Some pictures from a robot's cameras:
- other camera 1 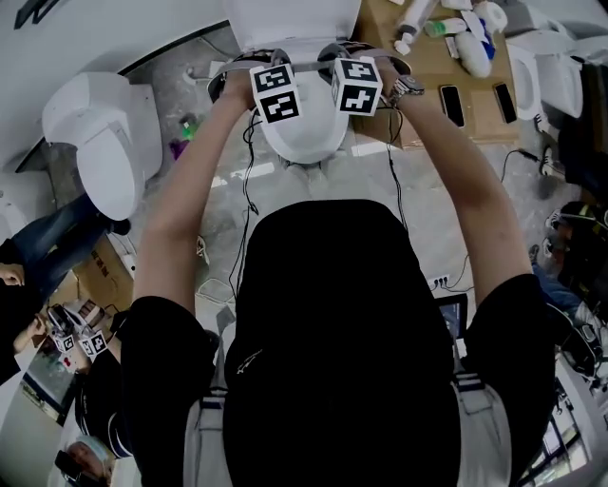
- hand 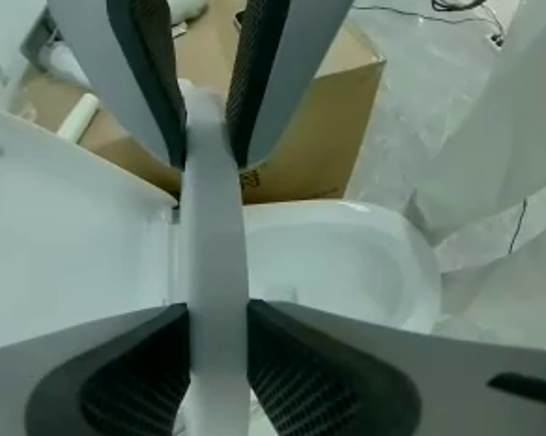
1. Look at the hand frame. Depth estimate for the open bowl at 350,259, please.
25.5 inches.
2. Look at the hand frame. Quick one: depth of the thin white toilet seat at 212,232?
4.9 inches.
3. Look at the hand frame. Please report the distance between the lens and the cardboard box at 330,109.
18.1 inches.
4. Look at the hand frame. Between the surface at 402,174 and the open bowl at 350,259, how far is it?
19.8 inches.
